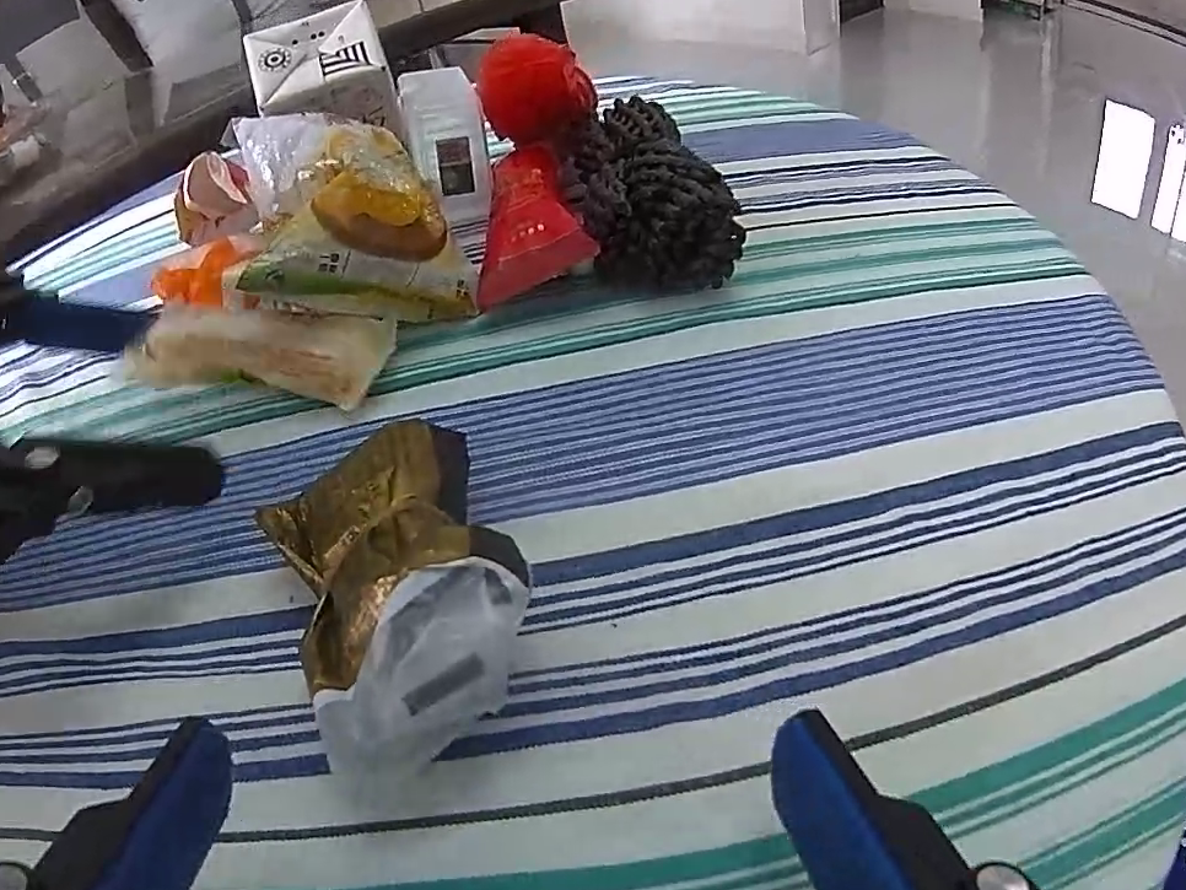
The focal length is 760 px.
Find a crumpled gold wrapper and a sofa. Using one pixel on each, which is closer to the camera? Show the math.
Crumpled gold wrapper: at (392, 567), depth: about 13.1 cm
Sofa: at (152, 3), depth: about 153.1 cm
Compare the depths: 13.1 < 153.1
Closer: crumpled gold wrapper
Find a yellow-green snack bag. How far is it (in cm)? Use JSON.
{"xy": [361, 236], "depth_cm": 21.9}
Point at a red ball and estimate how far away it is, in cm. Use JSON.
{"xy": [533, 70], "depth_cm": 26.5}
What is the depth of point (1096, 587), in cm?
13.7
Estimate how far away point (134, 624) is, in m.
0.190
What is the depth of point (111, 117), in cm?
71.3
